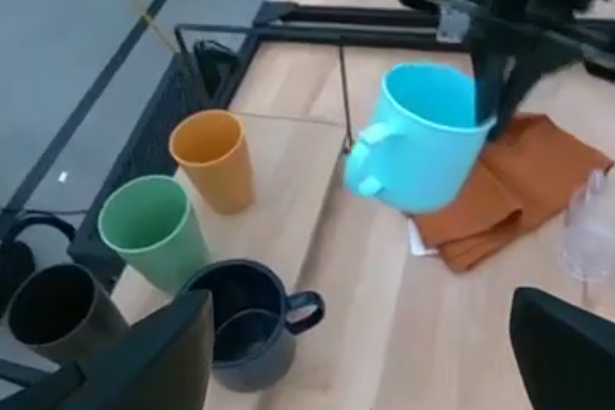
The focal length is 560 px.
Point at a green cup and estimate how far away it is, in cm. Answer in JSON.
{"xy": [162, 260], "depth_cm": 50.5}
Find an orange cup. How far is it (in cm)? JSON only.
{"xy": [209, 147], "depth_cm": 61.0}
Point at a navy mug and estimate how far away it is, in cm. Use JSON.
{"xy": [262, 316], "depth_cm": 54.5}
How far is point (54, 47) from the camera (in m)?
2.544
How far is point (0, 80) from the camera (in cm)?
245.6
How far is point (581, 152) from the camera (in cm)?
67.2
